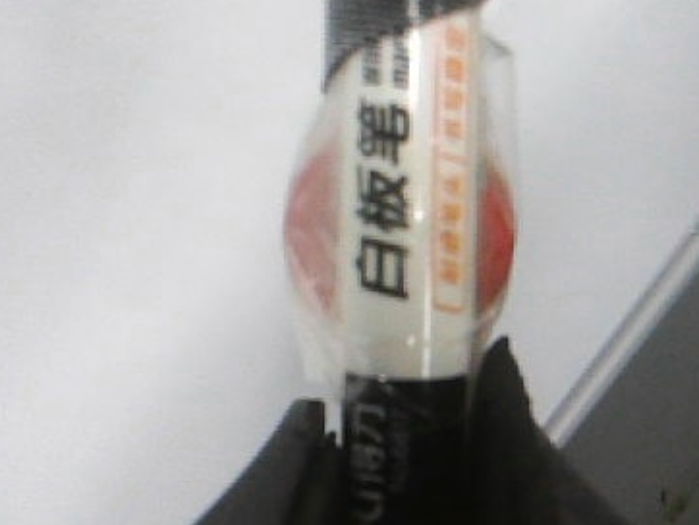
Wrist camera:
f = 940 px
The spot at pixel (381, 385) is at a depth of 10.5cm.
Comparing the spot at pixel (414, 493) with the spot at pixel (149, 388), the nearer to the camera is the spot at pixel (414, 493).
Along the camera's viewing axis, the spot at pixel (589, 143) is 32.7cm out.
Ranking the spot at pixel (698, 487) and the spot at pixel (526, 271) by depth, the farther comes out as the spot at pixel (698, 487).
